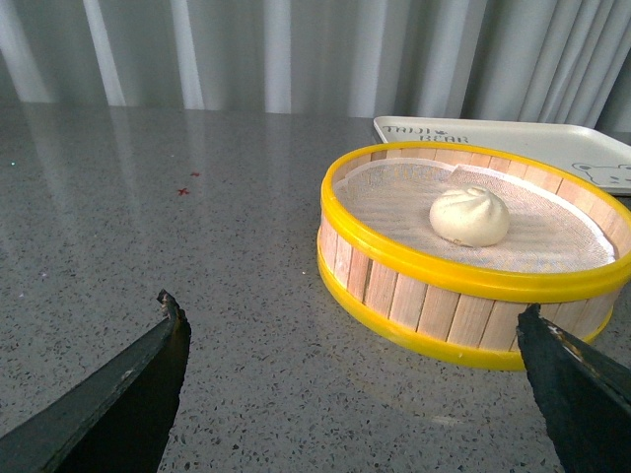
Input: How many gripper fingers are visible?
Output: Two
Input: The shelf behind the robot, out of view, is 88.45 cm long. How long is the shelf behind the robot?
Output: 88.45 cm
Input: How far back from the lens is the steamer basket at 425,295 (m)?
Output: 0.221 meters.
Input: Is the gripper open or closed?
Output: The gripper is open.
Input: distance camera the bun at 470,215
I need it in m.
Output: 0.285 meters.
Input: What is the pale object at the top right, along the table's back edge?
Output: A white tray
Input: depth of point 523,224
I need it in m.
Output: 0.332 meters.
